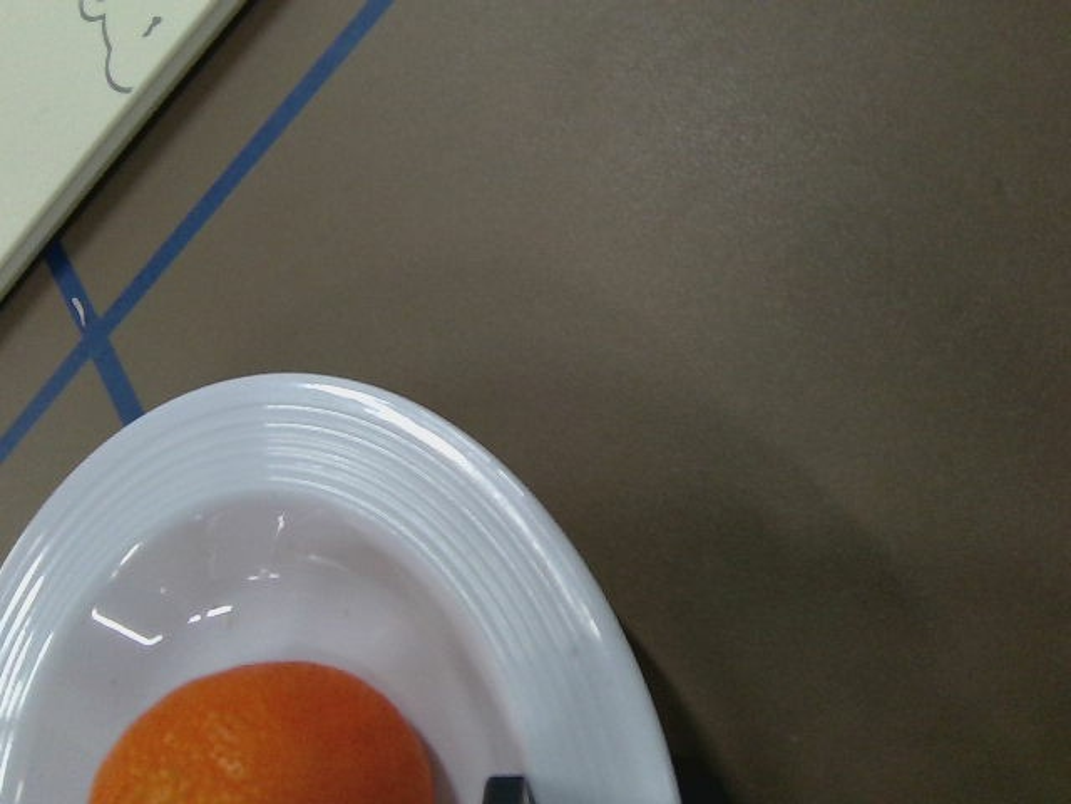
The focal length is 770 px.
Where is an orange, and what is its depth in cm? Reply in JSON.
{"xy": [295, 732], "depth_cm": 15.6}
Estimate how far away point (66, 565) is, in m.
0.205
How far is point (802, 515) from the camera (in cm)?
16.6
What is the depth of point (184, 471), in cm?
19.7
